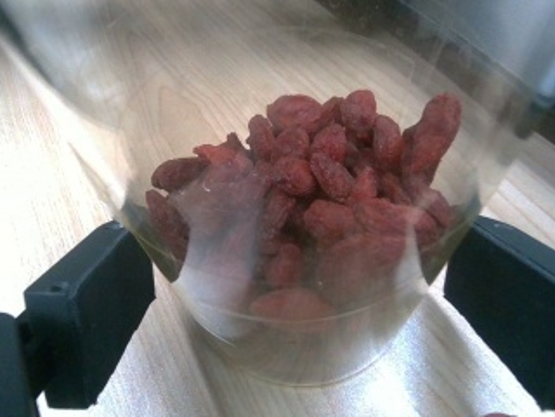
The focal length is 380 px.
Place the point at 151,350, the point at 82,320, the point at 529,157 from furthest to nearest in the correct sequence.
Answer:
the point at 529,157
the point at 151,350
the point at 82,320

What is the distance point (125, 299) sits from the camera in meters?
0.08

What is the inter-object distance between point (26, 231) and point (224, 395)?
9.6 cm

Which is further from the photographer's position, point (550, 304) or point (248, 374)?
point (248, 374)

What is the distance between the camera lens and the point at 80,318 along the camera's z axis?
0.06 m

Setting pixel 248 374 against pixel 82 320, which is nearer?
pixel 82 320

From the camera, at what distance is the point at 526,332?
0.225ft

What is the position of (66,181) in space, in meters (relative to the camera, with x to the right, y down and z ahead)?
(-0.086, -0.011, 0.150)

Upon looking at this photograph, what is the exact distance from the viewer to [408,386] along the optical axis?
9.9 centimetres

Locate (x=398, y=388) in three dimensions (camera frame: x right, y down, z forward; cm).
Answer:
(3.2, 4.7, 9.9)

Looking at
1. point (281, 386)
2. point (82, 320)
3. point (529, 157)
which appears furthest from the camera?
point (529, 157)

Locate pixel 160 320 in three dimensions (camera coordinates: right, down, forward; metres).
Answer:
(-0.032, 0.031, 0.103)

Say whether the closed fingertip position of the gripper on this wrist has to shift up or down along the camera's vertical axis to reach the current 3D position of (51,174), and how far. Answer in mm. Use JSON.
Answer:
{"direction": "up", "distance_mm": 23}

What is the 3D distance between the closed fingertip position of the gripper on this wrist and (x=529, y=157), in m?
0.09

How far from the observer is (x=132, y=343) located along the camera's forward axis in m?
0.11

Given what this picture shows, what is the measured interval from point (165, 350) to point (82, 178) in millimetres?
81

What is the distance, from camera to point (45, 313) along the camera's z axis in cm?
6.0

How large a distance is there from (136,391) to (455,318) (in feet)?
0.29

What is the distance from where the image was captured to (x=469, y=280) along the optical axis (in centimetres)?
8.3

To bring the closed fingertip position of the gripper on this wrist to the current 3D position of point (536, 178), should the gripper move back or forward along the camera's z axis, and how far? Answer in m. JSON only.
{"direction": "forward", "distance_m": 0.021}

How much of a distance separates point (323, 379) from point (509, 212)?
86mm

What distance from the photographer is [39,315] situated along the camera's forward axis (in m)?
0.06

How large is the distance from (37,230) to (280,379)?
0.11 m

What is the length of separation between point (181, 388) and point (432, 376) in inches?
2.66

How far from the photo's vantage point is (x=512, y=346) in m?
0.07

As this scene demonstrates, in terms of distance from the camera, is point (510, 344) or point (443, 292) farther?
point (443, 292)

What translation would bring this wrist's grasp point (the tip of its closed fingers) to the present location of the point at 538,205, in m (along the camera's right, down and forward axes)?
(0.081, -0.009, 0.015)
